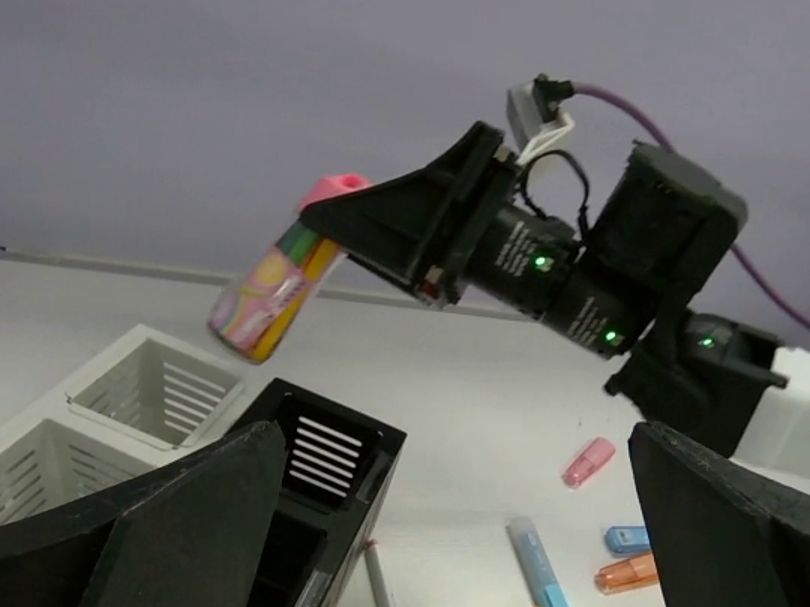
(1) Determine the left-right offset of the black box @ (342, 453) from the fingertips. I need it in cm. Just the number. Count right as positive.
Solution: -9
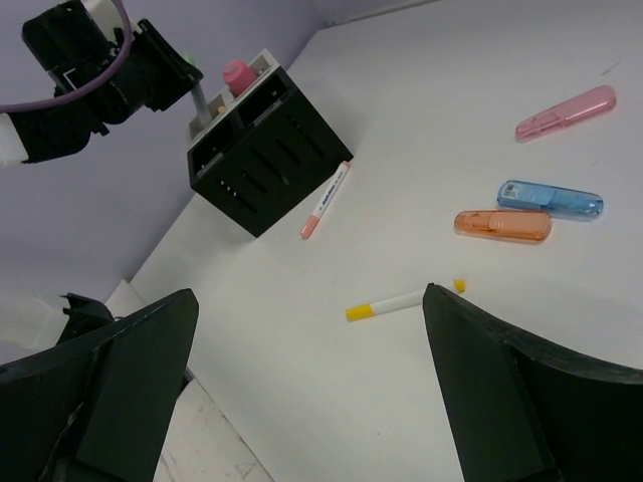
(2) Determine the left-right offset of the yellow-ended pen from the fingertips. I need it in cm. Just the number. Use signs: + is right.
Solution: 9
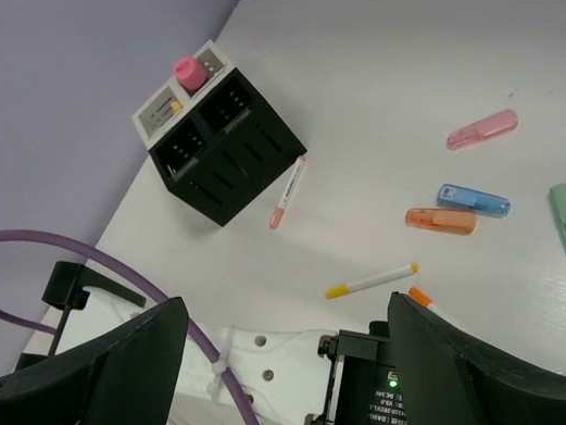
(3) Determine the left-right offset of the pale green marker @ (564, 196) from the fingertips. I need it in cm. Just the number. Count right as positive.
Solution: 30
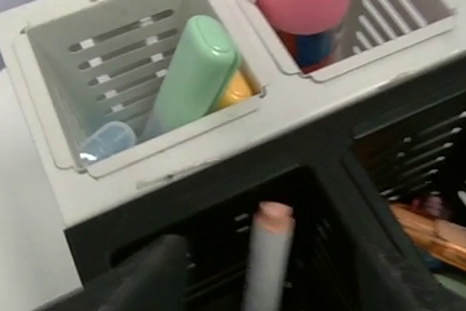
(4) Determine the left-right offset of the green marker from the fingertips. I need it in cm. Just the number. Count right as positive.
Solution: -2
